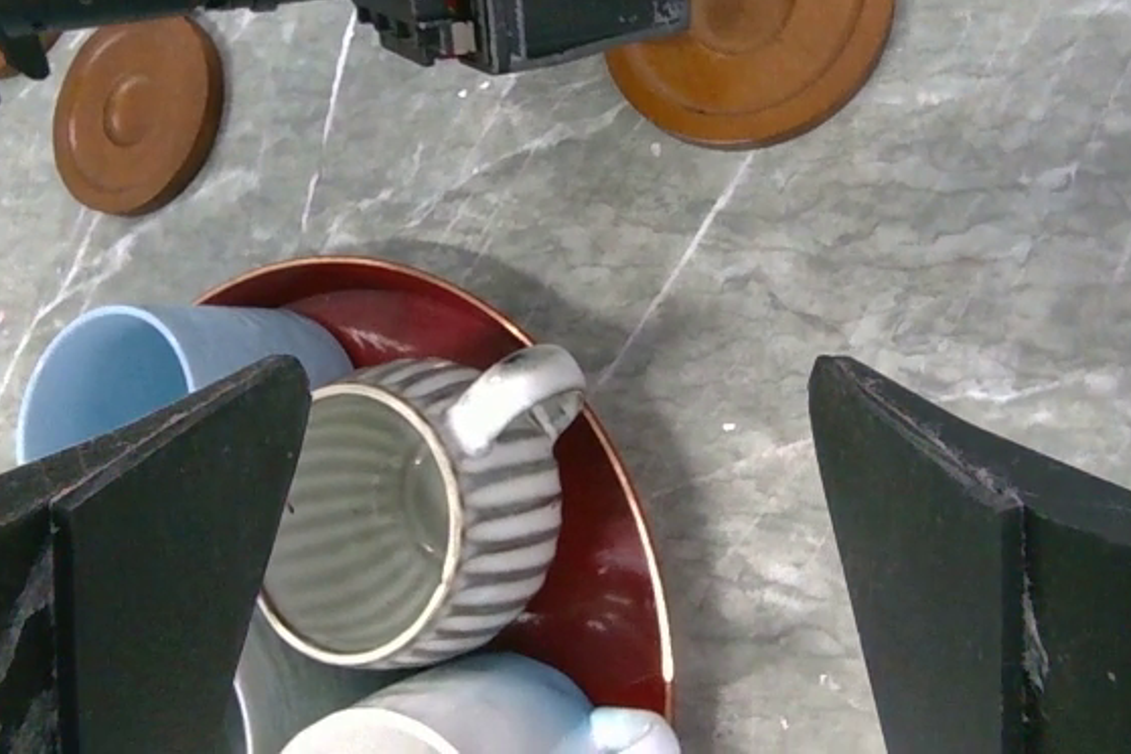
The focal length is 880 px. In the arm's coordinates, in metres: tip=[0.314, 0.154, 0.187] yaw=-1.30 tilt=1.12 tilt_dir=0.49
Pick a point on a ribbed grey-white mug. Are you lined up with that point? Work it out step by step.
Ribbed grey-white mug: at (420, 521)
Going straight down, the gripper lands at: (777, 411)
Error right in the picture ≈ -0.133 m
Error up in the picture ≈ -0.041 m
Picture right, in the arm's axes = (cos(yaw), sin(yaw)) = (cos(-1.30), sin(-1.30)) = (0.267, -0.964)
Picture up, in the arm's axes = (-sin(yaw), cos(yaw)) = (0.964, 0.267)
Move = error right × picture right + error up × picture up = -0.133 × (0.267, -0.964) + (-0.041) × (0.964, 0.267) = (-0.075, 0.117) m
New position = tip + move = (0.314, 0.154) + (-0.075, 0.117) = (0.239, 0.271) m
Distance to move = √((-0.075)² + 0.117²) = 0.139 m
Lined up (within 0.02 m)? 0.139 ≥ 0.02, so no
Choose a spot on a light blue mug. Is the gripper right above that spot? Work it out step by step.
Light blue mug: at (128, 359)
Going straight down, the gripper lands at: (777, 411)
Error right in the picture ≈ -0.231 m
Error up in the picture ≈ 0.020 m
Picture right, in the arm's axes = (cos(yaw), sin(yaw)) = (cos(-1.30), sin(-1.30)) = (0.267, -0.964)
Picture up, in the arm's axes = (-sin(yaw), cos(yaw)) = (0.964, 0.267)
Move = error right × picture right + error up × picture up = -0.231 × (0.267, -0.964) + 0.020 × (0.964, 0.267) = (-0.042, 0.228) m
New position = tip + move = (0.314, 0.154) + (-0.042, 0.228) = (0.272, 0.382) m
Distance to move = √((-0.042)² + 0.228²) = 0.232 m
Lined up (within 0.02 m)? 0.232 ≥ 0.02, so no
